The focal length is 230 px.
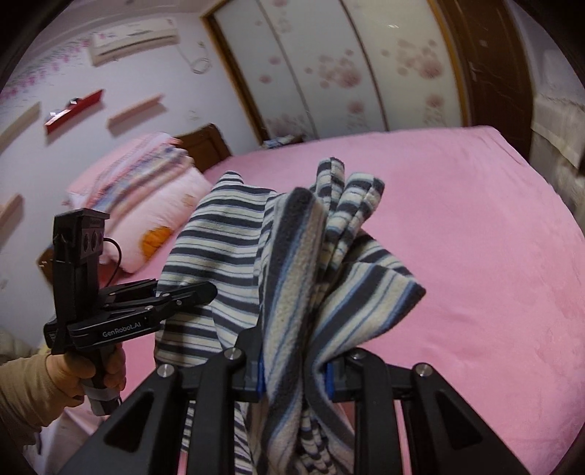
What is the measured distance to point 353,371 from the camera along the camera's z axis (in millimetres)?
73

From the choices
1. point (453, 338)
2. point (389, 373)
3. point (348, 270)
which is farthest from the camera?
point (453, 338)

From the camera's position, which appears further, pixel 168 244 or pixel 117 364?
pixel 168 244

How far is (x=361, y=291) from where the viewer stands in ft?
0.294

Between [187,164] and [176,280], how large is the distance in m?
0.961

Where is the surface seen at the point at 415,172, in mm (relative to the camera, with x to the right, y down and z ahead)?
(400, -264, 627)

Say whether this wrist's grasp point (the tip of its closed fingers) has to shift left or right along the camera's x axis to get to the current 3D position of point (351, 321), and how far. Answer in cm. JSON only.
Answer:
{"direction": "right", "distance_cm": 2.1}

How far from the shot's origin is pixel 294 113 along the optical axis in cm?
188.4

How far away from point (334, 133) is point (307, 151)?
86.6 cm

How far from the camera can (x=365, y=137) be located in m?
1.108

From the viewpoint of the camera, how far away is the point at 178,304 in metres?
0.181

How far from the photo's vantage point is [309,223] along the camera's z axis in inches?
3.54

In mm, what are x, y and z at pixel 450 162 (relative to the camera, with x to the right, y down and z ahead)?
(549, -315, 594)

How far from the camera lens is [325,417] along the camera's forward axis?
73 mm

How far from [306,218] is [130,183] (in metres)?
0.965

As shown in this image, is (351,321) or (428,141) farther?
(428,141)

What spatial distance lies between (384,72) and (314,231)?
6.392ft

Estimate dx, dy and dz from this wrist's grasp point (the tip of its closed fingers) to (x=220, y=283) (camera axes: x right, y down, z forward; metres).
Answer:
(-0.068, -0.009, 0.066)

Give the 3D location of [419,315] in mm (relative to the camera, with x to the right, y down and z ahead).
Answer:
(191, 96, 294)

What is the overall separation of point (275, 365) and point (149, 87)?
81.91 inches

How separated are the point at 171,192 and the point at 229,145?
4.256 ft

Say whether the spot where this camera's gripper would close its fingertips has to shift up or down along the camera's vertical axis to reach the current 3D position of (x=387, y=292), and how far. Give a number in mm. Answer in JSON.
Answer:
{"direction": "up", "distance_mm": 20}

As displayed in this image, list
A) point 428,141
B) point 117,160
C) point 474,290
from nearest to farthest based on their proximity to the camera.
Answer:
point 474,290 < point 117,160 < point 428,141

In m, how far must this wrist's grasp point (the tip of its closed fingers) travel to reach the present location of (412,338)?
0.237

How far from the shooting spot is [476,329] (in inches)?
9.04

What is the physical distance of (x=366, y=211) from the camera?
10.2 centimetres

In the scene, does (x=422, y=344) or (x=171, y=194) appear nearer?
(x=422, y=344)
